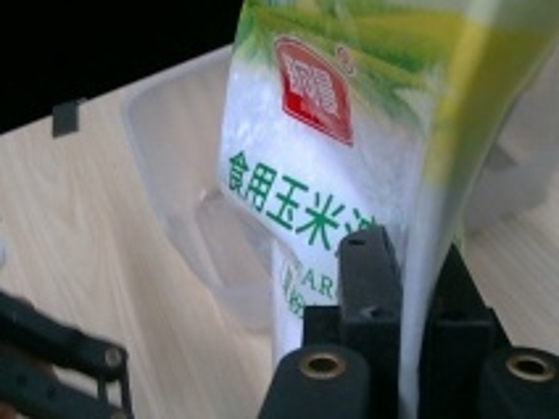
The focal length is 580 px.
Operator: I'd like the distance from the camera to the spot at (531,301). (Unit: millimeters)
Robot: ~301 millimeters
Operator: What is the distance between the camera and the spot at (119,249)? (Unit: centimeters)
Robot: ~39.3 centimeters
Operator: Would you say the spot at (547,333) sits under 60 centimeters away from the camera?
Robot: Yes
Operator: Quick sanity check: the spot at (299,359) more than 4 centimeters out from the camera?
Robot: Yes
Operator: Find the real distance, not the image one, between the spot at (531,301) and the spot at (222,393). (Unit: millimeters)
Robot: ~174 millimeters
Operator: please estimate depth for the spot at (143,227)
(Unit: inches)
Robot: ~15.8 inches
